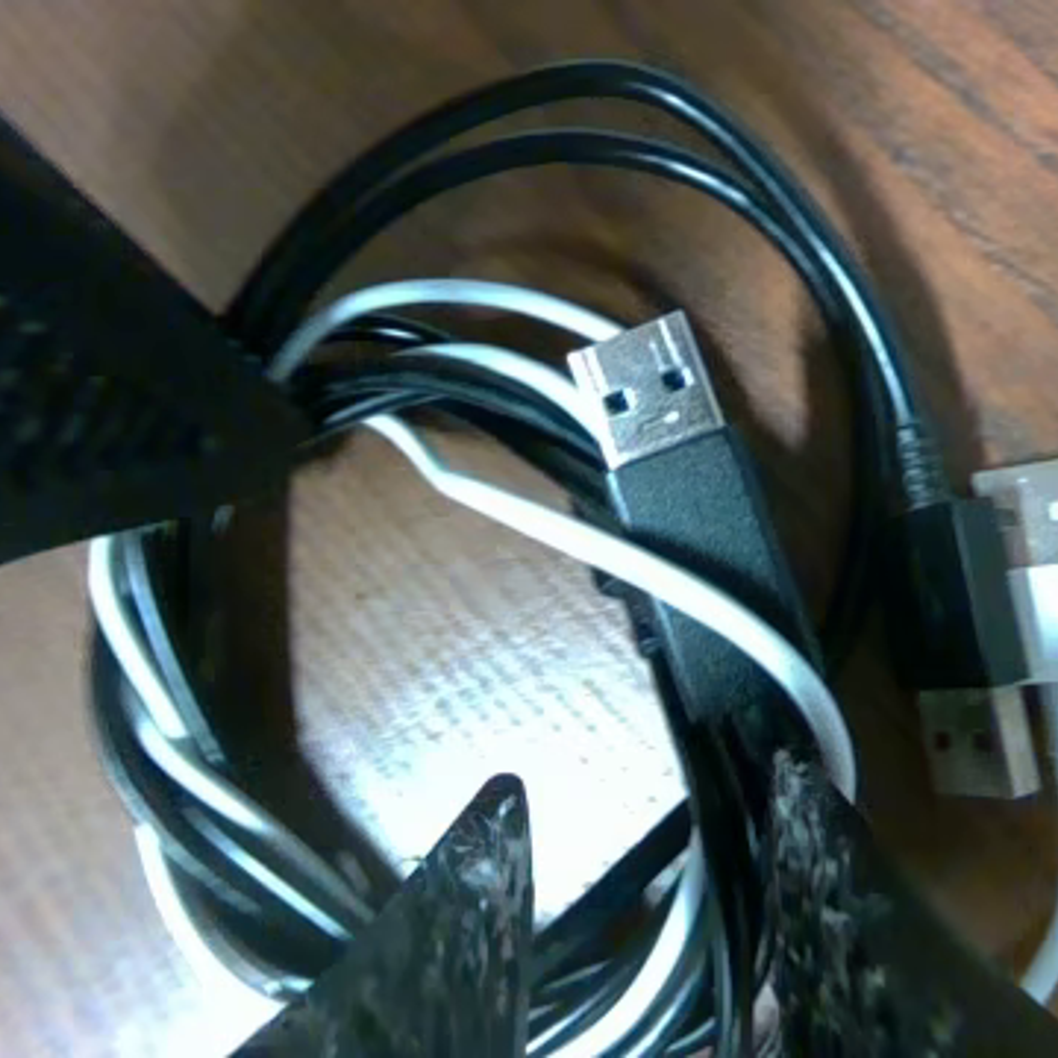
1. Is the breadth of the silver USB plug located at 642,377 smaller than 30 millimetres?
yes
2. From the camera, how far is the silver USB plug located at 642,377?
0.115 metres
